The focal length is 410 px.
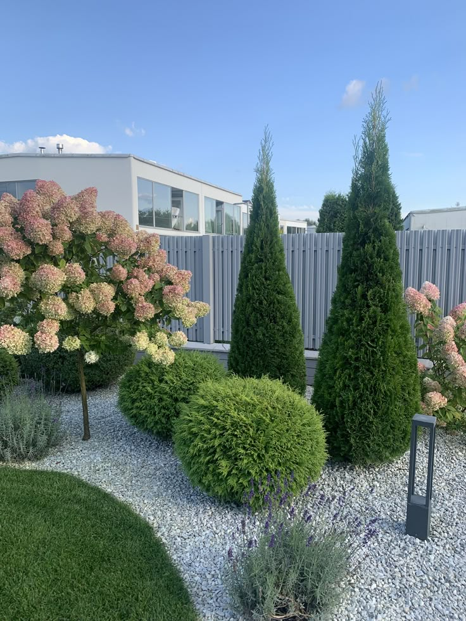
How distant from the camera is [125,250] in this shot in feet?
12.4

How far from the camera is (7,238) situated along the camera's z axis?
11.2 ft

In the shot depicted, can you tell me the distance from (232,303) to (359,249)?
3.81 metres

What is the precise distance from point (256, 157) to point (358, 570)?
12.9 ft

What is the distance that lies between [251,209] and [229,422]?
251 cm

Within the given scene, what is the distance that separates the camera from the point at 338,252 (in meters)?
6.29

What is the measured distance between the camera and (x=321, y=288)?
6465mm

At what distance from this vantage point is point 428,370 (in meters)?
4.46

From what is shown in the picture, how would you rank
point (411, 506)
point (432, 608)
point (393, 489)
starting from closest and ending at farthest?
point (432, 608)
point (411, 506)
point (393, 489)

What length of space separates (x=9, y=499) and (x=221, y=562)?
170cm

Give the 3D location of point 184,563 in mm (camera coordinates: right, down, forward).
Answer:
(-285, 1487, 2404)

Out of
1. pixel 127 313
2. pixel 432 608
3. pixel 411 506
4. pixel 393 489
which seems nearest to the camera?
pixel 432 608

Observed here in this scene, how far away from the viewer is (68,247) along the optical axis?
383 cm

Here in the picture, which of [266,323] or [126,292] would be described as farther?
[266,323]

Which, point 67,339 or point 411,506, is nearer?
point 411,506

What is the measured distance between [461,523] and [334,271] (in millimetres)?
4127

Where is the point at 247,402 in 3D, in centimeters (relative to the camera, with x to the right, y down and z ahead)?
(11, 71, 312)

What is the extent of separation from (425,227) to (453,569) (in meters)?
12.0

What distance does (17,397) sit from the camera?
15.8 ft

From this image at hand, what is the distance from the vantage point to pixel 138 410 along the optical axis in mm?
4012

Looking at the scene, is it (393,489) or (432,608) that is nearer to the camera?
(432,608)

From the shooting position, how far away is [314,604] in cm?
197

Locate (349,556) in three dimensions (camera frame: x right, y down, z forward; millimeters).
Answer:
(585, 1231, 2047)
